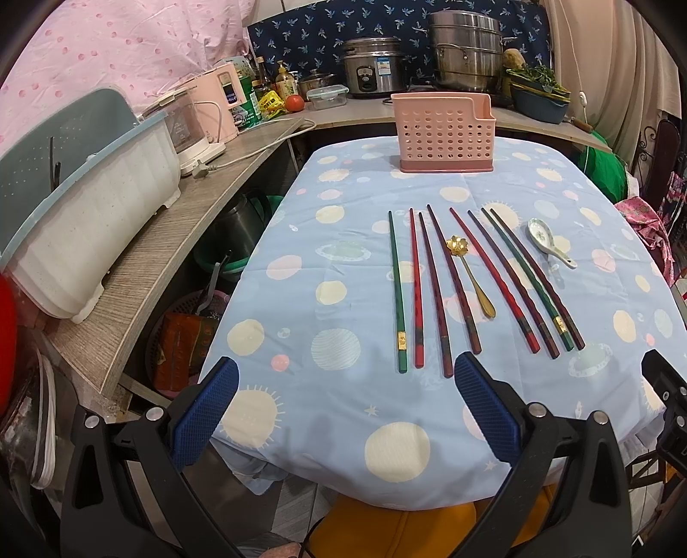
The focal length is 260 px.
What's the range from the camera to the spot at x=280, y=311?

Its depth is about 293 millimeters.

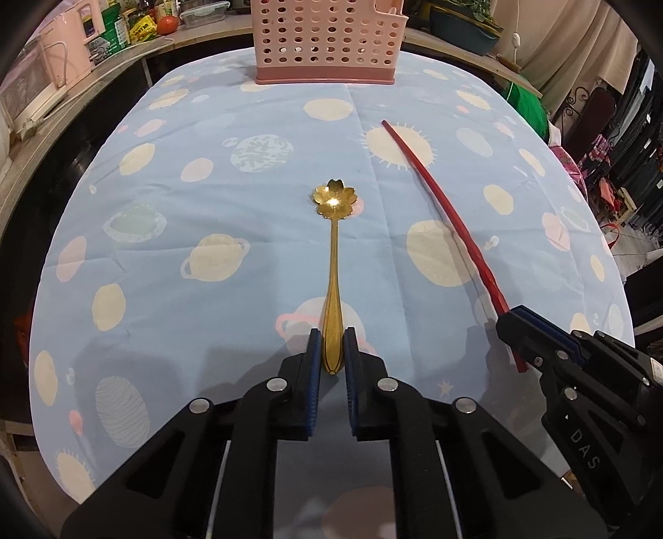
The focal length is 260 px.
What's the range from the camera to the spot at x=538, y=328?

Its depth is about 100 millimeters.

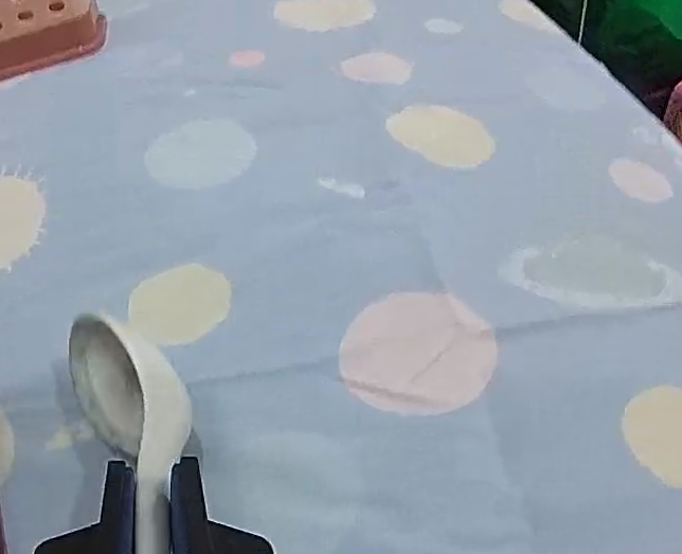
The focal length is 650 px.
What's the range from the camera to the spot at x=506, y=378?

Its depth is about 193 millimeters.

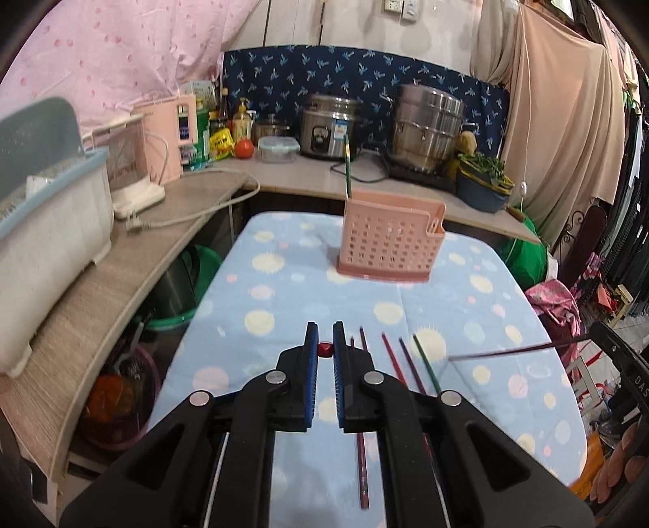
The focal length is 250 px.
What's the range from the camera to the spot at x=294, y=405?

Its depth is about 66 millimeters.

